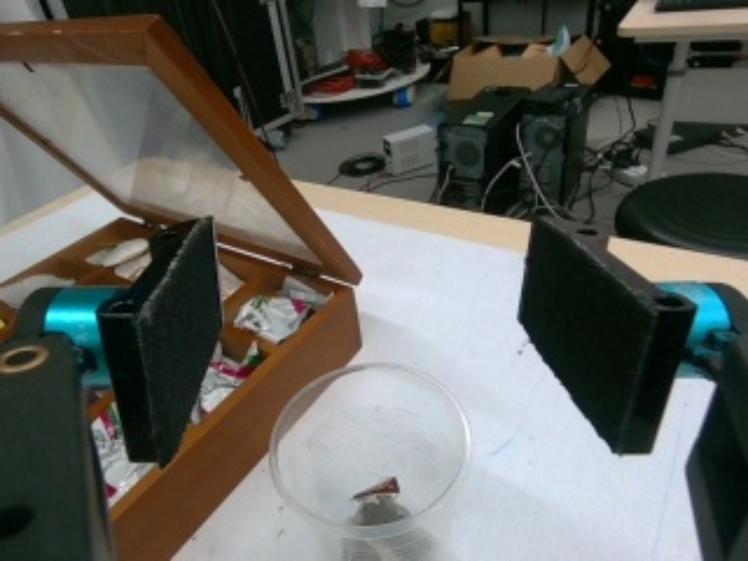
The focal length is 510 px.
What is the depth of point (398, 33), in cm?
303.0
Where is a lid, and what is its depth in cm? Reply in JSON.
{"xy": [99, 85], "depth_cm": 24.1}
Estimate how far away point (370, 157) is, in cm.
234.0
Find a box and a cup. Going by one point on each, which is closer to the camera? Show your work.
Box: pixel (513, 64), depth ~ 228.0 cm
Cup: pixel (370, 431), depth ~ 21.3 cm
Comparison: 21.3 < 228.0
Answer: cup
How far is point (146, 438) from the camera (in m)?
0.080
